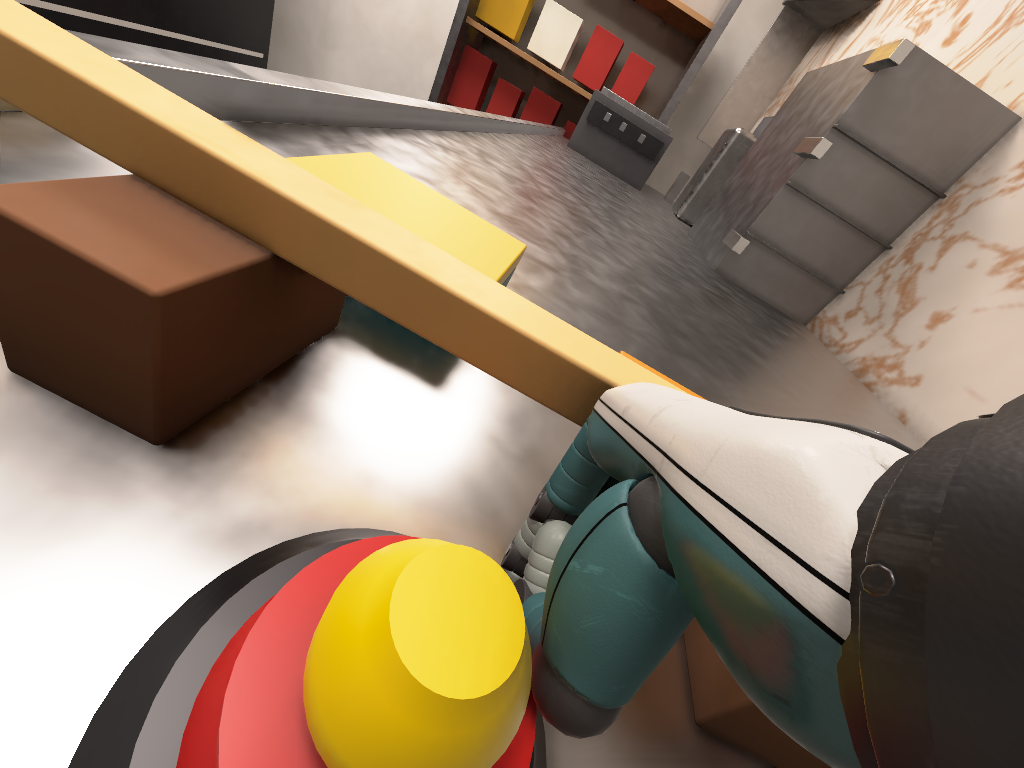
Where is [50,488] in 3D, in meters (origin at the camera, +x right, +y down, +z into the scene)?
(-0.147, 0.033, 0.133)

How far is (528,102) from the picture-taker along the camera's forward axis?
9.517 feet

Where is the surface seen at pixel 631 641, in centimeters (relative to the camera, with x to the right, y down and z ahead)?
(2.3, 5.1, 8.2)

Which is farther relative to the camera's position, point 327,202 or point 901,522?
point 327,202

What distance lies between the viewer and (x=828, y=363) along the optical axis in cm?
100.7

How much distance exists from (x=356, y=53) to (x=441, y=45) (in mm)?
790

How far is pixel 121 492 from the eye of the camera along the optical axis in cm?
14.1

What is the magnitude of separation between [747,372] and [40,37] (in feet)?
2.302

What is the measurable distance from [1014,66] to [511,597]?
6.195 ft

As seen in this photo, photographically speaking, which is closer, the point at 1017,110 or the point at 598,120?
the point at 1017,110

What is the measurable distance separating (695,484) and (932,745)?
38 mm

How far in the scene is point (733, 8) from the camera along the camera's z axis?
2324mm

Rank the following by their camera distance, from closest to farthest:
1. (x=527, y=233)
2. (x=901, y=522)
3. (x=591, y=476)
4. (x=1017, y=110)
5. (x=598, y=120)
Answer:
(x=901, y=522) → (x=591, y=476) → (x=527, y=233) → (x=1017, y=110) → (x=598, y=120)

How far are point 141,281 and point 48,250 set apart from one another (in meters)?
0.027

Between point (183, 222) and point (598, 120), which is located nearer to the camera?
point (183, 222)

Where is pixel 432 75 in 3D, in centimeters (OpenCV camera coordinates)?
(-68.9, -267.2, 360.1)

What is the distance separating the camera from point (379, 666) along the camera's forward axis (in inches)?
2.62

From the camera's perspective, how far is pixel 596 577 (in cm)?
8.4

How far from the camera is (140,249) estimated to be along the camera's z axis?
129mm

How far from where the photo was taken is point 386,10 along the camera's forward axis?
3442 millimetres

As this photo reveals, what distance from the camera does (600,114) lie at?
7.440ft

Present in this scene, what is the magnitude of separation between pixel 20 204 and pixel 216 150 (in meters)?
0.055

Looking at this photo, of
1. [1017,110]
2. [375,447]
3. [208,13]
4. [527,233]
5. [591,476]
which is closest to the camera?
[591,476]
